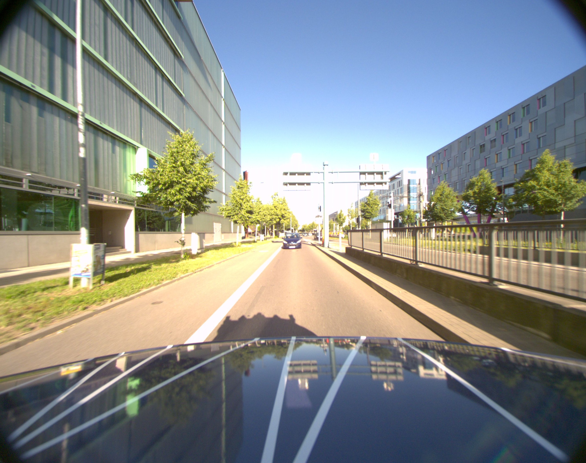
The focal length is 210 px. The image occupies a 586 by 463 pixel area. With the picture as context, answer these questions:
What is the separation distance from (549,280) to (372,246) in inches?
215

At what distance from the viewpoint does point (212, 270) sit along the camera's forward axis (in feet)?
30.9

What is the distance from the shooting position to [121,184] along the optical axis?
502 inches

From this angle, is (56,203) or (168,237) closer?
(168,237)

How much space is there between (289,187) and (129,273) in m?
13.6

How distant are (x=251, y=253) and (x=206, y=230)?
10.9 meters

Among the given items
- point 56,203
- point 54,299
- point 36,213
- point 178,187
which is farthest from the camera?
point 56,203

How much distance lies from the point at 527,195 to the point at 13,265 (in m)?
54.4

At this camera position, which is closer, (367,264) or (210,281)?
(210,281)

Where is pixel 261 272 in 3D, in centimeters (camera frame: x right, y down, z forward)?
(-135, 162, 861)

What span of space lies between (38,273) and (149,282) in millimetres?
5146

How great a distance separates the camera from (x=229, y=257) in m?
13.3

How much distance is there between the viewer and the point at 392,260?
659 cm

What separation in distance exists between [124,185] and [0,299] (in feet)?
36.8

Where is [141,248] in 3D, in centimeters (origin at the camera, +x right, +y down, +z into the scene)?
(-1065, 101, 1433)

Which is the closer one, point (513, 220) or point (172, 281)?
point (172, 281)

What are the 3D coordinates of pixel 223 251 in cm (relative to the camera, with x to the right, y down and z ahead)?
(-581, 142, 1690)

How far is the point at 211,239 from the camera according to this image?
86.5 ft

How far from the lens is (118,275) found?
303 inches

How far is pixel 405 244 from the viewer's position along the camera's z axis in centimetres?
587

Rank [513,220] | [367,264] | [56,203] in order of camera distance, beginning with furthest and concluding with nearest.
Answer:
[513,220] → [56,203] → [367,264]

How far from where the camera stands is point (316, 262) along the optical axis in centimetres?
1105

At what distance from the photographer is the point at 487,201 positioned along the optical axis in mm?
38674
